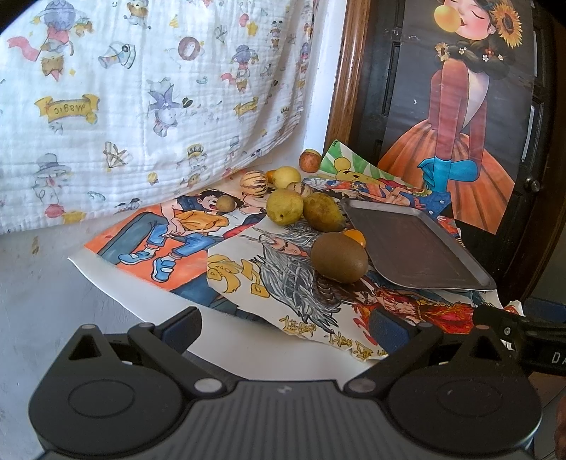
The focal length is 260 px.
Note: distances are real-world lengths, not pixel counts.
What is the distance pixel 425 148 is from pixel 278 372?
39.53 inches

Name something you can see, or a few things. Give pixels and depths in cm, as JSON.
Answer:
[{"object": "cloth", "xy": [142, 88], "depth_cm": 22.6}, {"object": "poster", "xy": [248, 280], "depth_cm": 23.0}]

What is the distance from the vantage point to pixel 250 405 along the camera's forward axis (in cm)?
5.1

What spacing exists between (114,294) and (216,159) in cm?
27.9

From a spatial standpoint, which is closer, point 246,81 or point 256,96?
point 246,81

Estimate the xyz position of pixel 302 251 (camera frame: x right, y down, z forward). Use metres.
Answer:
(0.023, 0.008, 0.332)

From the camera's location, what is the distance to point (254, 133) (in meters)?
0.50

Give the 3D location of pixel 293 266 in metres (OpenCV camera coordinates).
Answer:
(0.009, 0.023, 0.286)

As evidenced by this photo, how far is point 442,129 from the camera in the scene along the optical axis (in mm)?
805

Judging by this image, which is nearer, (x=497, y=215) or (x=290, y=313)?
(x=290, y=313)

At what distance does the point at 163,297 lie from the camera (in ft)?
0.71

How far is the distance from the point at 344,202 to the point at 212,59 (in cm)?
35.7

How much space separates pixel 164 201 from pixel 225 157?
0.452 ft

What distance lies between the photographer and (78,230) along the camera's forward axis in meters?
0.24

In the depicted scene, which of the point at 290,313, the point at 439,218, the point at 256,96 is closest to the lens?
the point at 290,313

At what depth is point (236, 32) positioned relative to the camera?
0.31 m

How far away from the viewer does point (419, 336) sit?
0.08 meters

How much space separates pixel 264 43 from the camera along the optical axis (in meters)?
0.37
